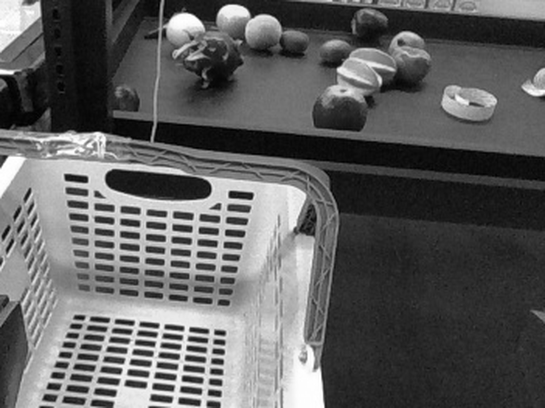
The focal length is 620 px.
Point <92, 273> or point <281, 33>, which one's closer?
point <92, 273>
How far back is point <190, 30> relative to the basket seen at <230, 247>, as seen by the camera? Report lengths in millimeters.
about 686 millimeters
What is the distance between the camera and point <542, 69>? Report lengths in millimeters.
about 1547 millimeters
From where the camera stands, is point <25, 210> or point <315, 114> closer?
point <25, 210>
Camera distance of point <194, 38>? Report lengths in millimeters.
about 1232 millimeters
